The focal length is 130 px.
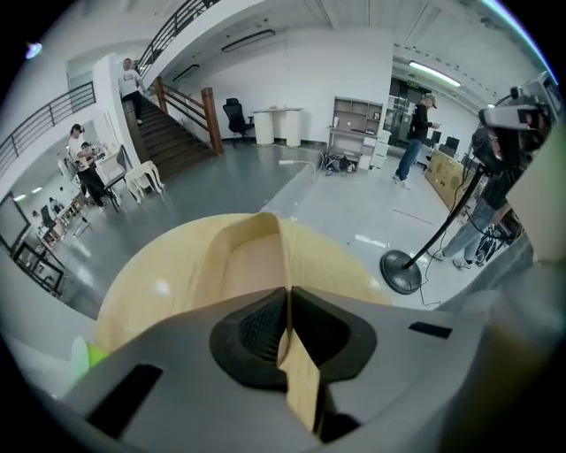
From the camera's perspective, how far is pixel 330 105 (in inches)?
83.03

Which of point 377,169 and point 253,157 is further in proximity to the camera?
point 377,169

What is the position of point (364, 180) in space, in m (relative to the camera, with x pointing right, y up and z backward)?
(1.404, 0.744, -2.108)

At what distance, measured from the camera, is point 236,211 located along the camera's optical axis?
108.1 cm

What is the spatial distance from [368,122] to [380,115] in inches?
11.16

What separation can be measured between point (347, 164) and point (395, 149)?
11.450 ft

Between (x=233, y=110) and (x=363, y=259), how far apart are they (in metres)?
4.021

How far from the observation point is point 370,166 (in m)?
2.548

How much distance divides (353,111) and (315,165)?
56.60 inches

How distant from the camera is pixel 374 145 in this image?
6.286ft

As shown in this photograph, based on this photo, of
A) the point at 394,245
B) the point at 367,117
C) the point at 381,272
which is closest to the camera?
the point at 381,272

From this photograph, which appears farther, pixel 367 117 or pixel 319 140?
pixel 319 140

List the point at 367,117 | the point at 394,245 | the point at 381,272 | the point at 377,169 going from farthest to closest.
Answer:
1. the point at 377,169
2. the point at 367,117
3. the point at 394,245
4. the point at 381,272

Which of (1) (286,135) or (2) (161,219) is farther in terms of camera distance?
(1) (286,135)

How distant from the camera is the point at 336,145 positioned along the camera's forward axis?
8.389ft

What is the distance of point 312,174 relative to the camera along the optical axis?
1950mm

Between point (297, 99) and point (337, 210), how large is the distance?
8.599ft

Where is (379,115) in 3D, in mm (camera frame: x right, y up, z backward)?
(1773, 2008, -1787)

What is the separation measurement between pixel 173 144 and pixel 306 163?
2612mm

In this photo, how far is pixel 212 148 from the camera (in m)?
2.312

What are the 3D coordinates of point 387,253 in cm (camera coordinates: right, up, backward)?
(93.3, -28.9, -102.8)

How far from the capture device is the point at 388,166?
271.2 cm

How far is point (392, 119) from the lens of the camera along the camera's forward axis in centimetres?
316.7
